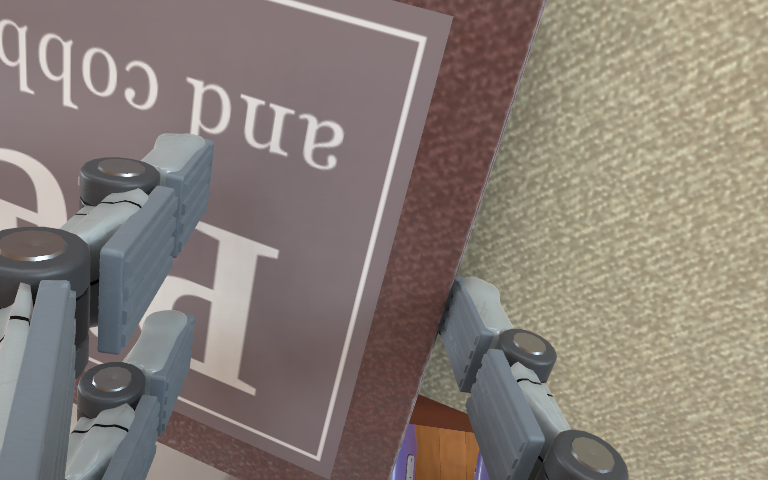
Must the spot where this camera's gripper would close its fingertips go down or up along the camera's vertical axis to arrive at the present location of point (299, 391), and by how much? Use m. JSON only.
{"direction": "down", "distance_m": 0.031}

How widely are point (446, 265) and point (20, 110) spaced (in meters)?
0.151

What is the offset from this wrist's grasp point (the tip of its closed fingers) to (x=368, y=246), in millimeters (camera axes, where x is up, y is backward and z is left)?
(19, -16, -11)

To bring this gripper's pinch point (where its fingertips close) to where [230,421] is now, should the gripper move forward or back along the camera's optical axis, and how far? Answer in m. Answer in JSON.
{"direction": "forward", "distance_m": 0.057}

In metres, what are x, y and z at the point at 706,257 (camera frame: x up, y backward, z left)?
(-0.006, -0.184, -0.105)

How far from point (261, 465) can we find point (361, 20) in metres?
0.161

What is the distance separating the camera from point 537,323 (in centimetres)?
20.9

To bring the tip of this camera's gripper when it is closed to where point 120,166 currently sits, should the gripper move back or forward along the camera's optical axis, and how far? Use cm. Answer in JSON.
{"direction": "back", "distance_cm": 3.8}

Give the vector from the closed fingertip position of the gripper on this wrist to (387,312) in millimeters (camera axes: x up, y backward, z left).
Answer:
(-1, -22, -16)

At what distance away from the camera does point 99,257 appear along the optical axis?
0.312ft

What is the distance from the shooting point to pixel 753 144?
0.557ft

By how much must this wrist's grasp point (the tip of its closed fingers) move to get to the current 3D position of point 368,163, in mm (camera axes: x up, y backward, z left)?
(42, -7, -11)

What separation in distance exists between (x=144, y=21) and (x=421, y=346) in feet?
0.416

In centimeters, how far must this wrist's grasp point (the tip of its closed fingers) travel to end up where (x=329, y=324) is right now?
3.0

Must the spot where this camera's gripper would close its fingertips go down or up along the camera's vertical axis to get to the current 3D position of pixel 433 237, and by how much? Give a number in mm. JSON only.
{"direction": "up", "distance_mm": 22}

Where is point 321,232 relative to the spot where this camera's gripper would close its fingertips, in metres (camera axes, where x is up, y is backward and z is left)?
(0.023, -0.019, 0.004)

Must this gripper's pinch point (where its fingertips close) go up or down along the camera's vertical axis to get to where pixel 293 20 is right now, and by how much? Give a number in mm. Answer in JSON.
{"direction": "up", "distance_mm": 80}

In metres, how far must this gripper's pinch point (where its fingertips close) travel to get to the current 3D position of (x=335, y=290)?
0.025

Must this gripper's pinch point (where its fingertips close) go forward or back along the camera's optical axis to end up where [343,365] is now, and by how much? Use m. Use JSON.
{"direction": "forward", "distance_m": 0.034}

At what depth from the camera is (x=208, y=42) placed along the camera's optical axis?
0.162 metres
